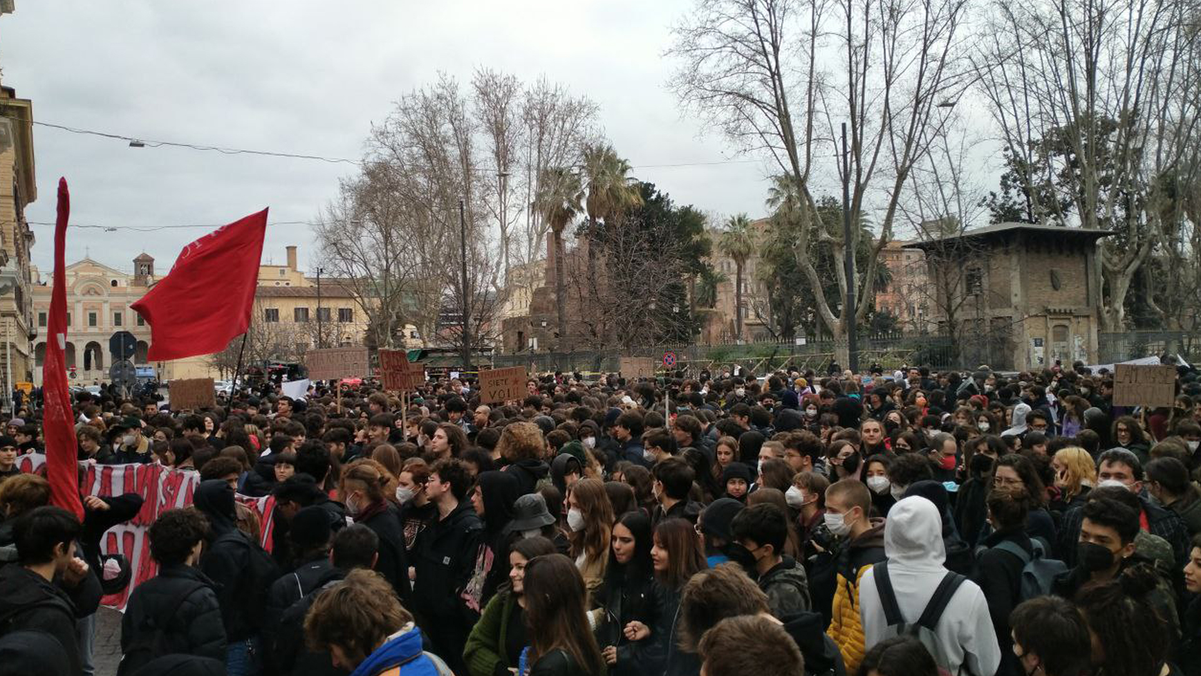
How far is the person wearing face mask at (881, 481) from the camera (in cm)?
648.4
